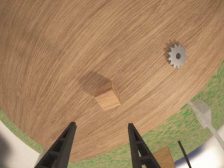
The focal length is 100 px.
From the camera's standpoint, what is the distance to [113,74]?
19.9cm

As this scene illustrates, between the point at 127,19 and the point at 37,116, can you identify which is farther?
the point at 37,116

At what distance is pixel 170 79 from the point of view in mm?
201

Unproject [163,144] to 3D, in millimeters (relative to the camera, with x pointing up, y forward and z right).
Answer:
(-1374, 1759, 1194)

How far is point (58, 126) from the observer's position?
274 millimetres

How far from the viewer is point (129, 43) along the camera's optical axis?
17.2 cm

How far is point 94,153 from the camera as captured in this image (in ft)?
1.14

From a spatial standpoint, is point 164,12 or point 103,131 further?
point 103,131

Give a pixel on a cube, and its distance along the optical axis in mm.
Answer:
(108,96), 177 mm

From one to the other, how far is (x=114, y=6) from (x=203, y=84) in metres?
0.31

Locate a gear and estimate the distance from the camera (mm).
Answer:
[173,54], 167 mm

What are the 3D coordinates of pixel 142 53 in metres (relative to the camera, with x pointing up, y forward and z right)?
(0.060, 0.179, 0.059)

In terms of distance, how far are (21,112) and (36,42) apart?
30.1 centimetres

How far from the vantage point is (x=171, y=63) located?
6.91 inches

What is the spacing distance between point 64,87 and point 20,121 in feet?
1.19

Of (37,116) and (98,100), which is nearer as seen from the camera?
(98,100)

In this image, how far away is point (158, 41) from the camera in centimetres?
16.8

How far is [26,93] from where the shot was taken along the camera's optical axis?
8.83 inches

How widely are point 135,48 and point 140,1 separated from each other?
0.10 metres
